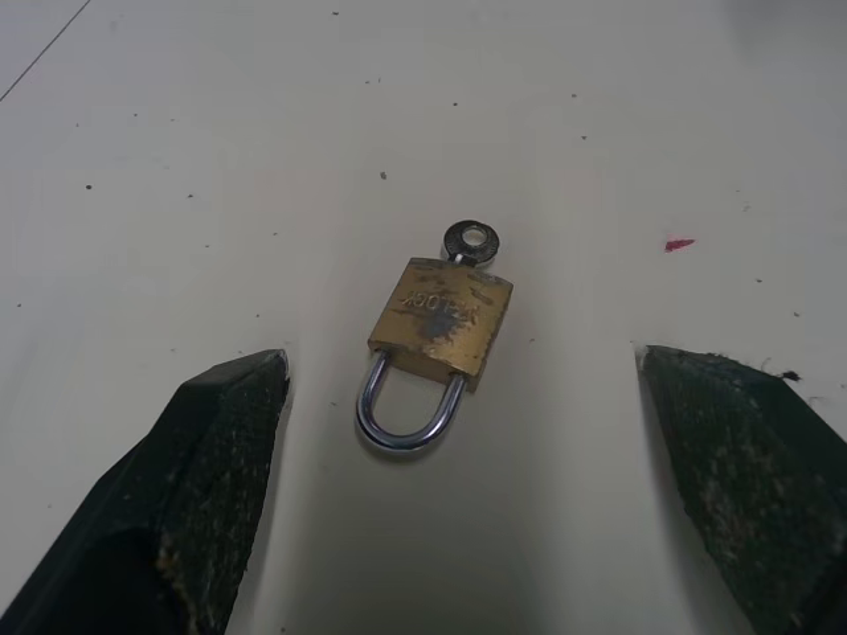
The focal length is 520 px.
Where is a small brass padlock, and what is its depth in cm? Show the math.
Location: (442, 316)
Endpoints: (381, 313), (485, 360)
Span in the image = √((485 − 381)² + (360 − 313)²) = 114 px
Actual span ≈ 2.2 cm
Depth = focal length × actual span ÷ span in the image = 520 × 2.2 ÷ 114 = 10.0 cm
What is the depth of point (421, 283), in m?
0.10
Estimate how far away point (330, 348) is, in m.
0.11
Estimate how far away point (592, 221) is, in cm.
12.2
